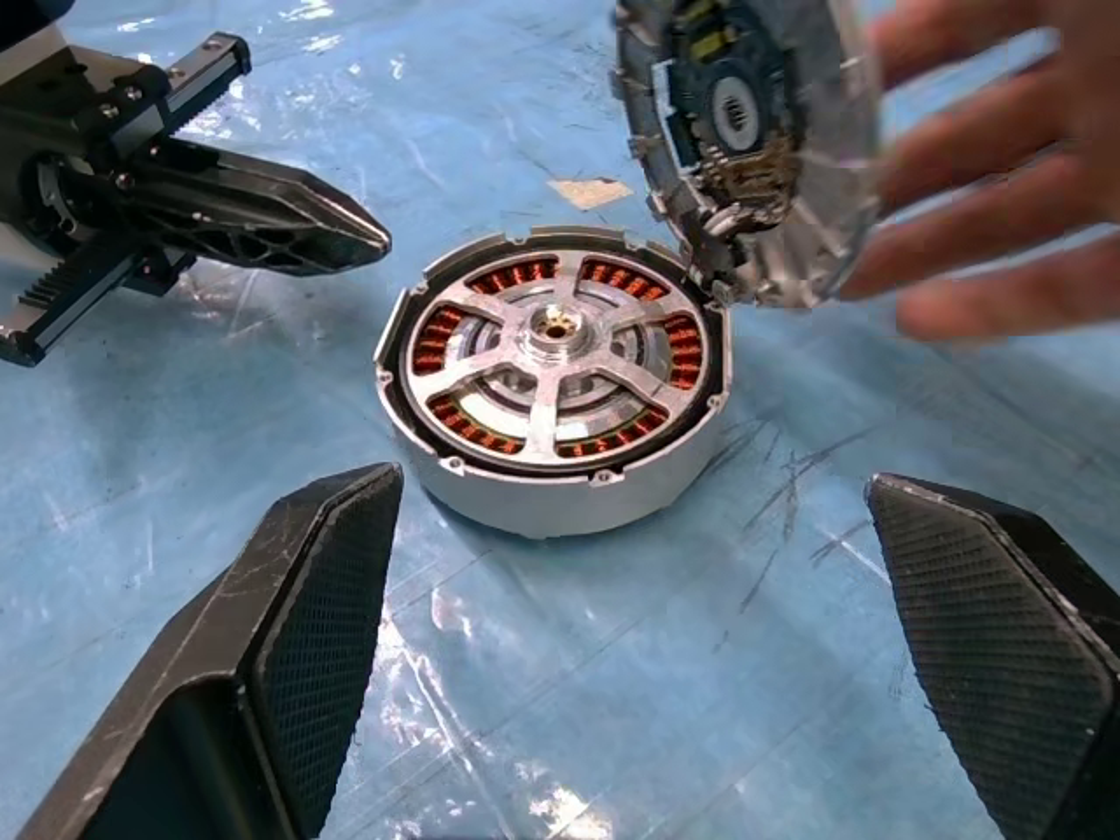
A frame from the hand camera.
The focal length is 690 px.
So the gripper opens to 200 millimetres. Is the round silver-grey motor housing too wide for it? no
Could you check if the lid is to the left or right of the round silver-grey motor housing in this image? right
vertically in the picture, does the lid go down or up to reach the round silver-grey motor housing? down
